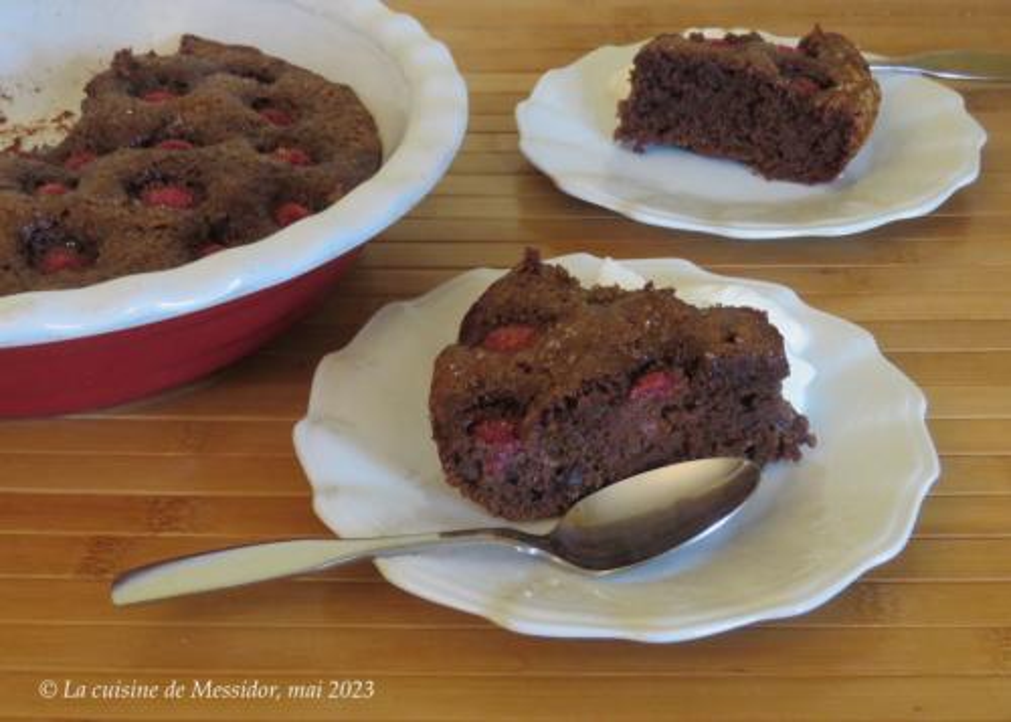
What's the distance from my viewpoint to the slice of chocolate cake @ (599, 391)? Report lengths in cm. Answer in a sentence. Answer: The scene depth at the slice of chocolate cake @ (599, 391) is 50.6 cm.
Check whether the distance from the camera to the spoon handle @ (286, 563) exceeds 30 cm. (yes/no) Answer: yes
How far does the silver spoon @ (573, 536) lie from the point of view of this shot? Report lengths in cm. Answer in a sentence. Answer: Seen from the camera, the silver spoon @ (573, 536) lies at a depth of 49.3 cm.
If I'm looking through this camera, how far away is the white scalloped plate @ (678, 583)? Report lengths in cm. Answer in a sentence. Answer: Seen from the camera, the white scalloped plate @ (678, 583) lies at a depth of 48.4 cm.
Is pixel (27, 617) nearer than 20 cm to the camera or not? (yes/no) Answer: no
